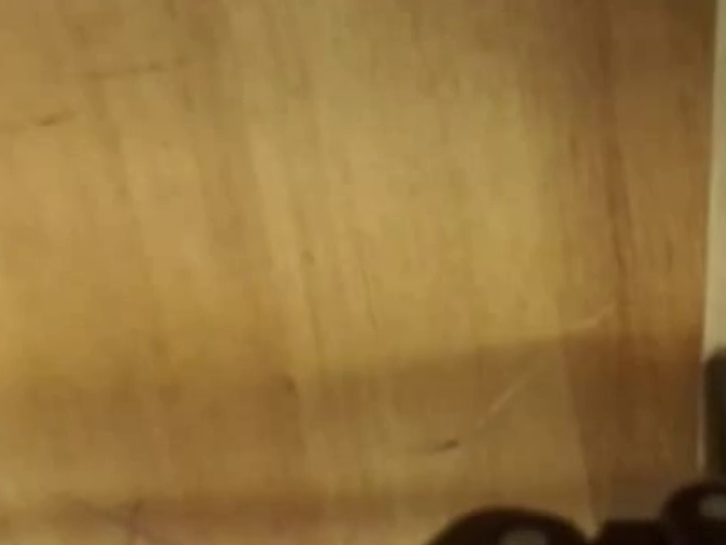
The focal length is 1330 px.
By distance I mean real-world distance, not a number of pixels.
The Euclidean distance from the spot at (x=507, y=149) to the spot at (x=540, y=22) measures 1.7 centimetres.
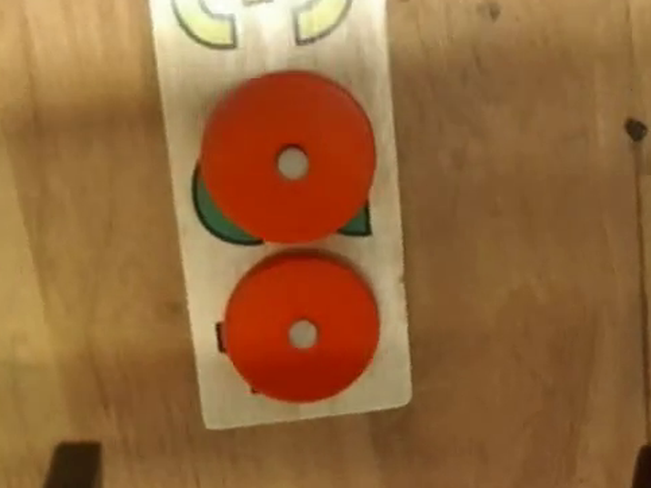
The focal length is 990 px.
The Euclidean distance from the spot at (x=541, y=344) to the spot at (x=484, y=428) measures 2.6 centimetres.
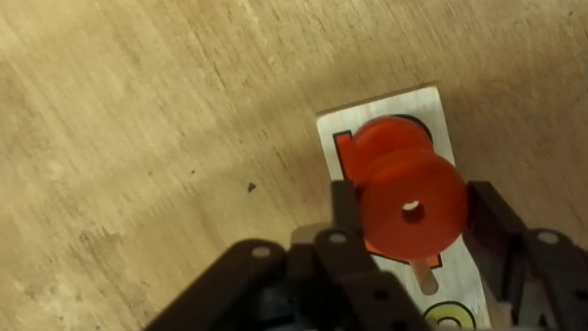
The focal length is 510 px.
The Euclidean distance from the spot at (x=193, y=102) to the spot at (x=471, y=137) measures 12.5 centimetres.
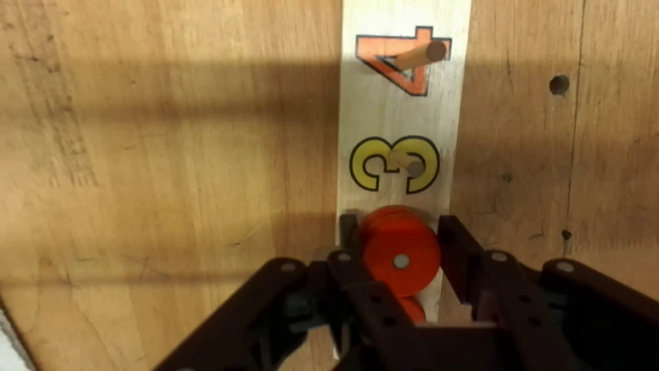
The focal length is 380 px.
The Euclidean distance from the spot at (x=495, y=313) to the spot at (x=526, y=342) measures 2.0 centimetres.
